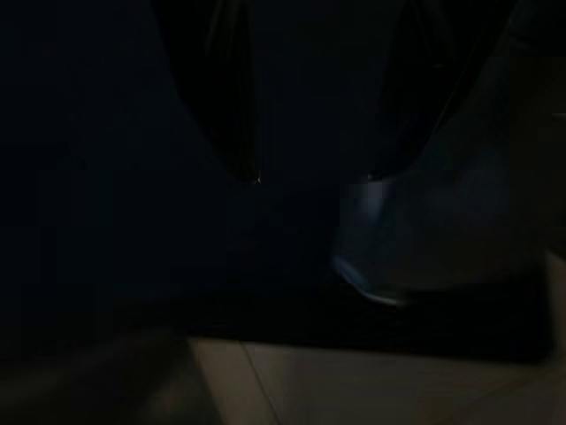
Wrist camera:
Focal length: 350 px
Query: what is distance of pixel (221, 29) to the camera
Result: 2.5 inches
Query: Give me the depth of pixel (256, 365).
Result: 22.8 inches
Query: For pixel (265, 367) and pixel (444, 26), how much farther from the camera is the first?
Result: 20.1 inches
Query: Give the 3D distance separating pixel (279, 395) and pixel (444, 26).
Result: 23.4 inches
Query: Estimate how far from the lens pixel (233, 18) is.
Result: 2.7 inches
